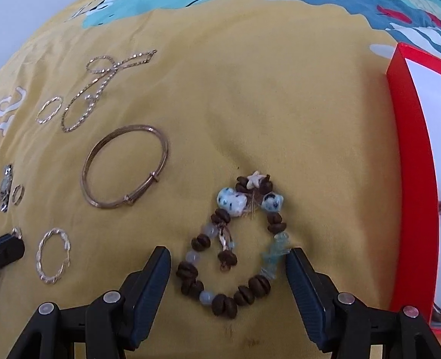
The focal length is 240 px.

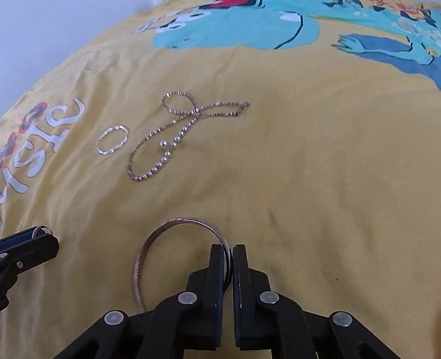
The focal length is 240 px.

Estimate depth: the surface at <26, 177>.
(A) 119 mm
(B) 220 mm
(B)
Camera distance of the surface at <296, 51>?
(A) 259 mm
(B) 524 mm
(A)
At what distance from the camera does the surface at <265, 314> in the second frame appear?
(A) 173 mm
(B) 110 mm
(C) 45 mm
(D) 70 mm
(D)
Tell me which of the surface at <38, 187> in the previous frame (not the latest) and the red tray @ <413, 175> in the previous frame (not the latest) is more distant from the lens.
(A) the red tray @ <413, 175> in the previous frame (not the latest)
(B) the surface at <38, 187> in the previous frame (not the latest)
(B)
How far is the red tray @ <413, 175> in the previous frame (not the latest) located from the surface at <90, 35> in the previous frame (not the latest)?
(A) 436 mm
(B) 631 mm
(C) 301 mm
(A)
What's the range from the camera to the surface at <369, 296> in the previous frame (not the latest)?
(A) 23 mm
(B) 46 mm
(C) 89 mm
(C)
